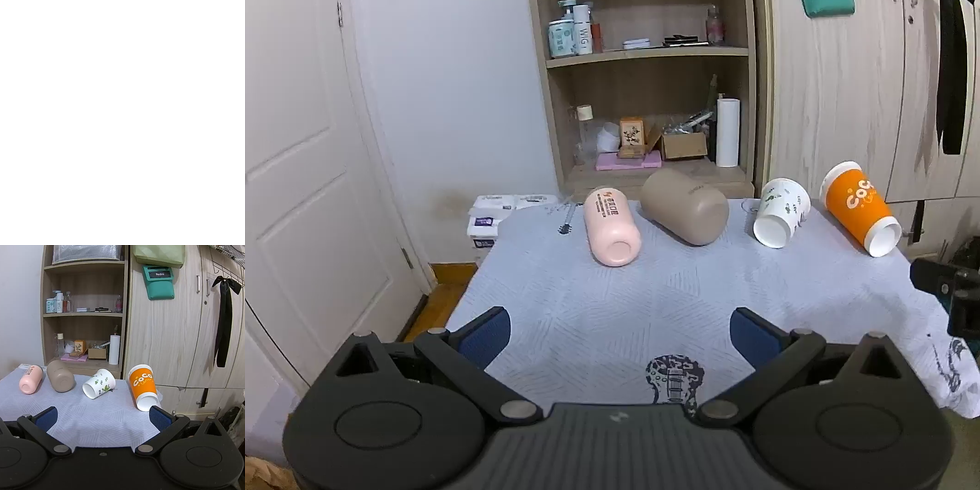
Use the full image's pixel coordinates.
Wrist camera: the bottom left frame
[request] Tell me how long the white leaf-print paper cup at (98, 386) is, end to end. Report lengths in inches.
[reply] 4.0 inches
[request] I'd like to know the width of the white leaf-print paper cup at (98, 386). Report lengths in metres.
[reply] 0.060 metres
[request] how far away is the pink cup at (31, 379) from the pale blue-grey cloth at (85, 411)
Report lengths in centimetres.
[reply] 19.4 centimetres
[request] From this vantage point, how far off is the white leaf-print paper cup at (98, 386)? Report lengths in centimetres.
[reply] 40.4 centimetres
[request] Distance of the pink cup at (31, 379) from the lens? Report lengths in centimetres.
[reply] 39.9 centimetres
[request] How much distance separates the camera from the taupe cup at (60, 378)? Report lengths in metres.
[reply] 0.412 metres
